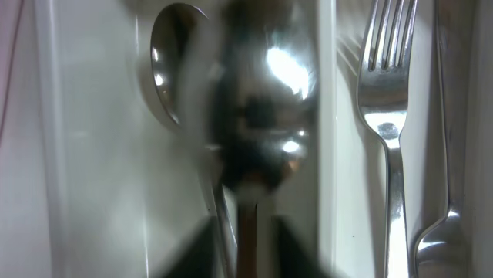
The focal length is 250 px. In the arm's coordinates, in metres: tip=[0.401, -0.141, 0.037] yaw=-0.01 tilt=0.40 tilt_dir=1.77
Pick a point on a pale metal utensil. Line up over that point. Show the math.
Pale metal utensil: pixel (384, 69)
Going straight down, the gripper lands at: (252, 195)
Gap right in the image: about 0.067 m
Gap up in the image: about 0.070 m
Image right, in the arm's axes = (cos(yaw), sin(yaw)) = (cos(-0.01), sin(-0.01)) = (1.000, -0.010)
Image up, in the arm's axes = (-sin(yaw), cos(yaw)) = (0.010, 1.000)
Move = gap right * image right + gap up * image up = 0.067 * (1.000, -0.010) + 0.070 * (0.010, 1.000) = (0.068, 0.069) m
New position = tip + move = (0.401, -0.141) + (0.068, 0.069) = (0.469, -0.072) m
Distance to move = sqrt(0.068^2 + 0.069^2) = 0.097 m
Already lined up (within 0.02 m)? 0.097 >= 0.02, so no
